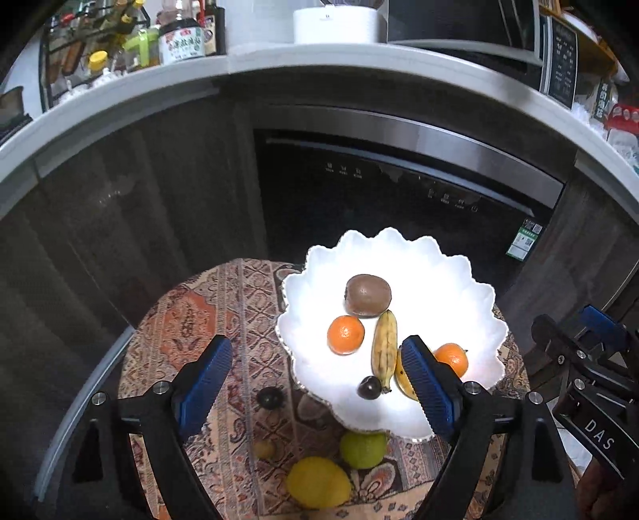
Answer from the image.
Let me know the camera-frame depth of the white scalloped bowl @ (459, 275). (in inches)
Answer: That's 12.4 in.
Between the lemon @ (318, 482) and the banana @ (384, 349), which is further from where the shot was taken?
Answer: The banana is farther.
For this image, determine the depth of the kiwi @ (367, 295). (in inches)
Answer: I'd say 11.7 in.
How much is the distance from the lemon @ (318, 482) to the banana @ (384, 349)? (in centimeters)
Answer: I'd say 16.2 cm.
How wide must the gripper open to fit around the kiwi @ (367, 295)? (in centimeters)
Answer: Around 6.2 cm, I'd say.
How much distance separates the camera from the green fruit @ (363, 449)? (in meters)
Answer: That's 0.184 m.
